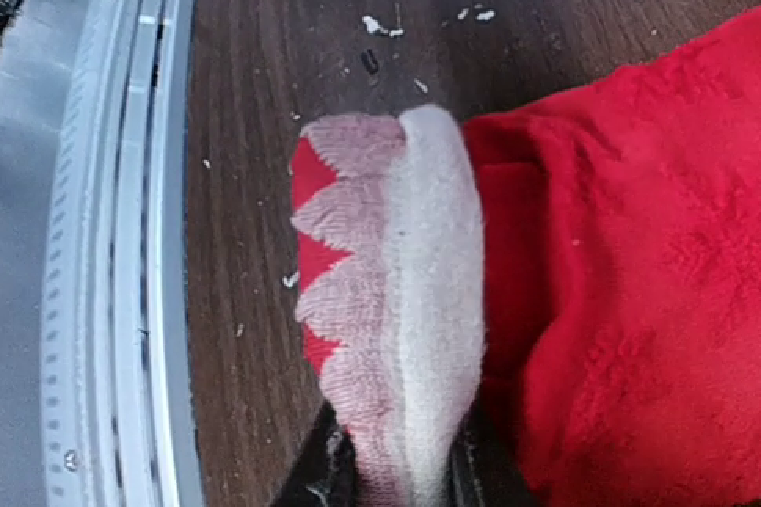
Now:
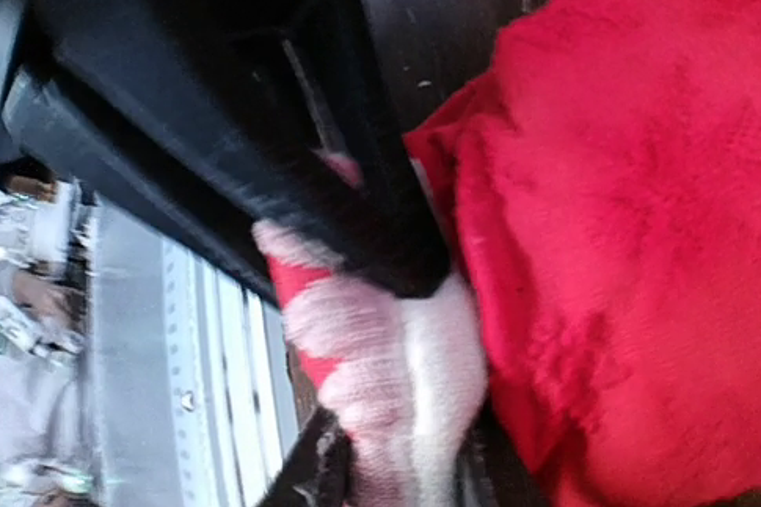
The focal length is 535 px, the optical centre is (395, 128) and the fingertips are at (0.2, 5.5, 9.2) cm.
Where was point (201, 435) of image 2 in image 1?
[84, 496]
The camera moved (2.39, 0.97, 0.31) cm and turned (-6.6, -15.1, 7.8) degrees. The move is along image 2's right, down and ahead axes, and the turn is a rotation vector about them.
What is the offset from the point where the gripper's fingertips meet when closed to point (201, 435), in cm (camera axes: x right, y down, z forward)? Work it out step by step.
In image 1: (84, 496)
Lens distortion: too large to triangulate
Depth by eye: about 19.6 cm
Right of the camera: about -8.5 cm
Down from the camera: about 13.4 cm
From the fingertips = (right, down, depth) - fingertips = (-8.5, 13.4, 19.6) - (0.2, 5.5, 9.2) = (-8.7, 7.9, 10.4) cm
Is that point where the fingertips would close? no
